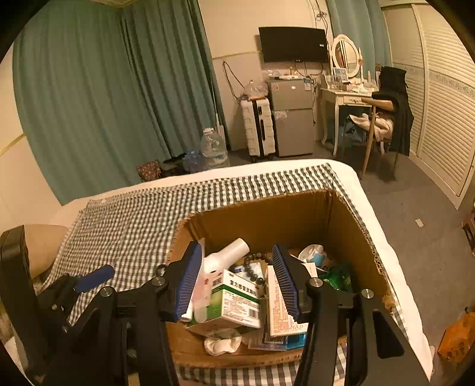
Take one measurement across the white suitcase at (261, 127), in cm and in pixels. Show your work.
Real size ≈ 26.7 cm
Opposite edges: (245, 130), (273, 125)
Size in the image = sqrt((273 - 245)^2 + (130 - 125)^2) = 28 px
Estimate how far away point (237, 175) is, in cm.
59.8
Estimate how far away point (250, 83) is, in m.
1.558
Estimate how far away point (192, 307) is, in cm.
21.8
